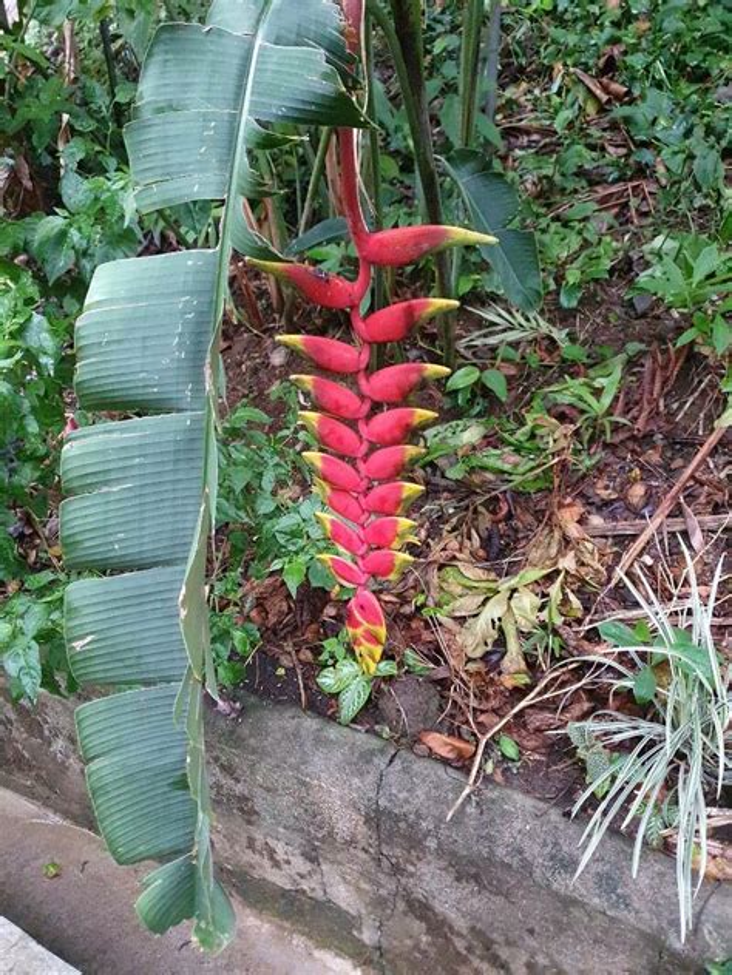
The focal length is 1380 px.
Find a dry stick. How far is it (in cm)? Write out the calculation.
Location: (502, 725)
Edge pixels: (445, 821), (576, 661)
Span in the image = sqrt((576 - 445)**2 + (821 - 661)**2) = 207 px
Actual span ~ 26.8 cm
Distance from the camera = focal length * actual span / span in the image = 1380 * 26.8 / 207 = 178.7 cm
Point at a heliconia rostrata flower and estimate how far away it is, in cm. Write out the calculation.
Location: (355, 408)
Edge pixels: (360, 5), (365, 671)
Span in the image = sqrt((365 - 360)**2 + (671 - 5)**2) = 666 px
Actual span ~ 69.9 cm
Distance from the camera = focal length * actual span / span in the image = 1380 * 69.9 / 666 = 144.8 cm
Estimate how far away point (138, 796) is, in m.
1.39
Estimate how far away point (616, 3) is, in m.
2.52
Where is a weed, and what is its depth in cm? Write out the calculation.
Location: (663, 735)
Edge pixels: (681, 935), (684, 549)
Span in the image = sqrt((684 - 681)**2 + (935 - 549)**2) = 386 px
Actual span ~ 47.1 cm
Distance from the camera = focal length * actual span / span in the image = 1380 * 47.1 / 386 = 168.4 cm
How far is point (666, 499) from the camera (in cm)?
190.5
